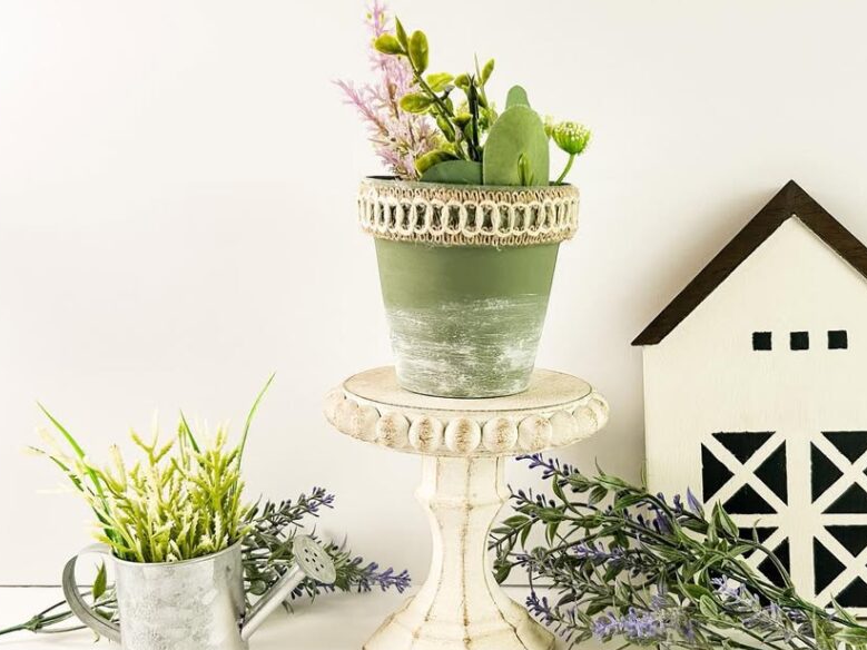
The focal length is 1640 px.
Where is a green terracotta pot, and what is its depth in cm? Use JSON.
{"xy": [466, 279], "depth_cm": 78.3}
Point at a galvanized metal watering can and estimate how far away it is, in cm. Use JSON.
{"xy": [188, 616], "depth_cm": 79.9}
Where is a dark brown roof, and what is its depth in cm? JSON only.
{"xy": [829, 235], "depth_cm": 88.5}
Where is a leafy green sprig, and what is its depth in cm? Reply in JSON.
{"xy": [693, 599], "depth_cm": 80.0}
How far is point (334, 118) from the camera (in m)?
0.914
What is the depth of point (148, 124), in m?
0.921
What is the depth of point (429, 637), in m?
0.825
